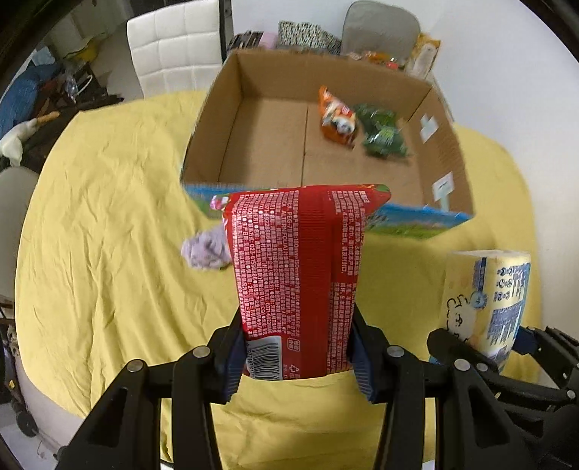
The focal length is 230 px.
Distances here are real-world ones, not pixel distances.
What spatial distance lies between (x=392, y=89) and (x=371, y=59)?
0.795m

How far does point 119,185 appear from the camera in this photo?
0.329m

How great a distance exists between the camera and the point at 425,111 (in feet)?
1.004

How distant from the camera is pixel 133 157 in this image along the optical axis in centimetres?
34.5

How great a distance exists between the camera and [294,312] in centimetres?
8.9

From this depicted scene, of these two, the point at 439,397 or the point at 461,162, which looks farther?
the point at 461,162

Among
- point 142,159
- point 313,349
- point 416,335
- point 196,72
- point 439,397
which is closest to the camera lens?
point 439,397

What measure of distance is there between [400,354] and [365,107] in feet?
1.377

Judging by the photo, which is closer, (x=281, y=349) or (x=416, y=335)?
(x=281, y=349)

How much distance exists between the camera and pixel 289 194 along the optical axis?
88 mm

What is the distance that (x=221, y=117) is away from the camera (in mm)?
332

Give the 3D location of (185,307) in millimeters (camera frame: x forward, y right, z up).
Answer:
(290, -146, -99)

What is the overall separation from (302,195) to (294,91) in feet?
1.190

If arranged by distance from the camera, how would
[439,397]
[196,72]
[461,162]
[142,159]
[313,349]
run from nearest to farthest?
1. [439,397]
2. [313,349]
3. [461,162]
4. [142,159]
5. [196,72]

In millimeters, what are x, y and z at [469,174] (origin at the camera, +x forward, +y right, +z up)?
(357, 362, 127)

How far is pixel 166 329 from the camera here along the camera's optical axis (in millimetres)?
277

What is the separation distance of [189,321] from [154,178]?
237mm

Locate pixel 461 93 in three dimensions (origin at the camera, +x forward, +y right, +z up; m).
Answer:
(0.520, 0.580, 0.497)

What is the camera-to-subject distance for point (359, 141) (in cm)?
37.1

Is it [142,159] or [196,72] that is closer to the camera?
[142,159]

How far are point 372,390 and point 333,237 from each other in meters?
0.055

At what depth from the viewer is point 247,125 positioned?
0.367 metres

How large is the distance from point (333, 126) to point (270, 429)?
1.522 ft
